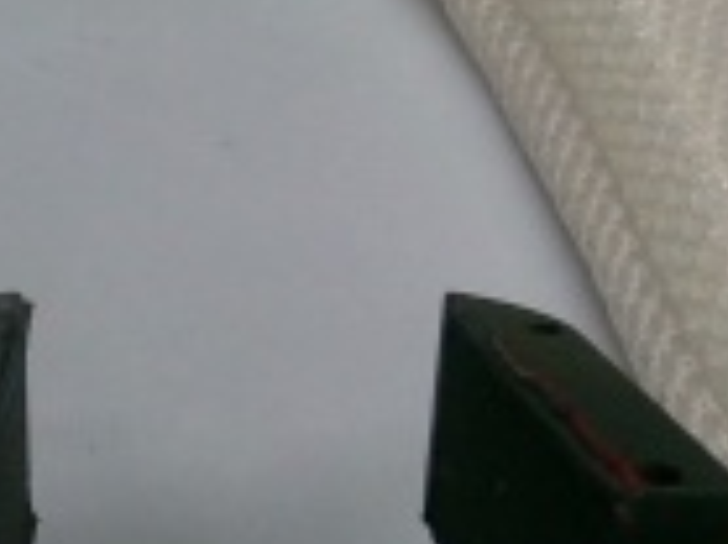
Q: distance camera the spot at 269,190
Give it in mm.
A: ~176 mm
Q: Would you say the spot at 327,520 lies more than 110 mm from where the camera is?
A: yep
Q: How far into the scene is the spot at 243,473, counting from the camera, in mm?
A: ~140 mm
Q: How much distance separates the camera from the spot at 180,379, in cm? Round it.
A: ~15 cm
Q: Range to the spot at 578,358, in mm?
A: ~96 mm
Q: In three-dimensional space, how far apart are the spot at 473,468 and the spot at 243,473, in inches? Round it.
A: ~2 in
